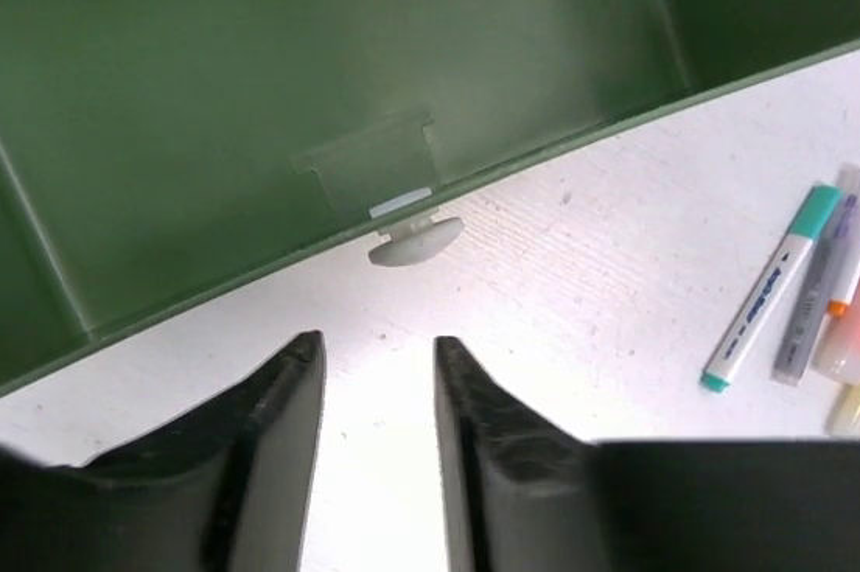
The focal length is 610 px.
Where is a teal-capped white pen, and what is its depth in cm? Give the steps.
Position in the image: (795, 246)
Edges: (710, 389), (831, 186)
Span in pixels = sqrt((831 - 710)**2 + (389 - 186)**2) = 236 px
Real span ~ 12.4 cm
Distance from the camera = focal length * real span / span in pixels = 610 * 12.4 / 236 = 32.1 cm
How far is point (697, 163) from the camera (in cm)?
31.7
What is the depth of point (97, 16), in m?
0.29
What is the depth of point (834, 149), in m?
0.32
